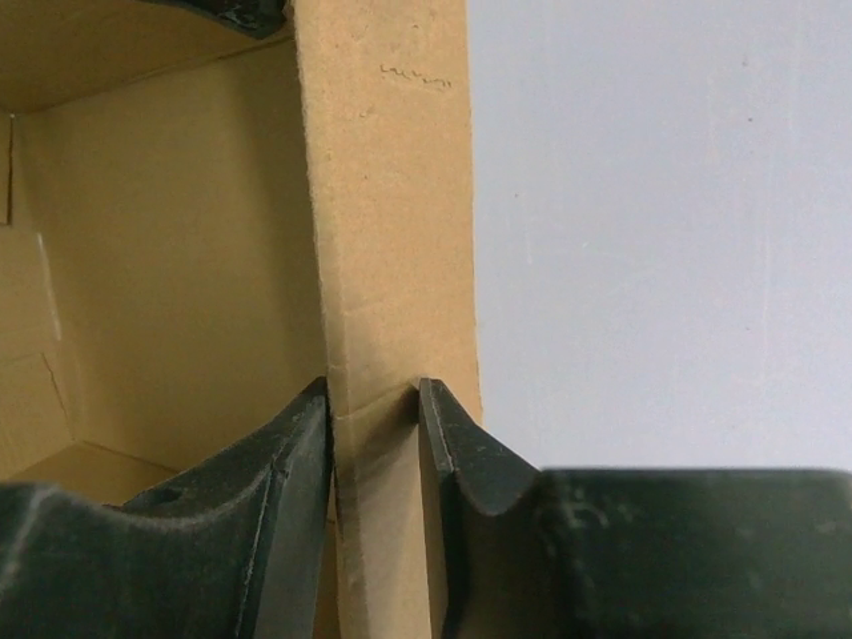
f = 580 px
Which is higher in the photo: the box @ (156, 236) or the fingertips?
the box @ (156, 236)
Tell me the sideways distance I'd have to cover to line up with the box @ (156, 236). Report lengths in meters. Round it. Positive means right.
-0.10
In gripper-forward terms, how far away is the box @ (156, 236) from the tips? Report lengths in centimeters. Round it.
11
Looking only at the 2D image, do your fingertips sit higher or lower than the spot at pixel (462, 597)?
higher
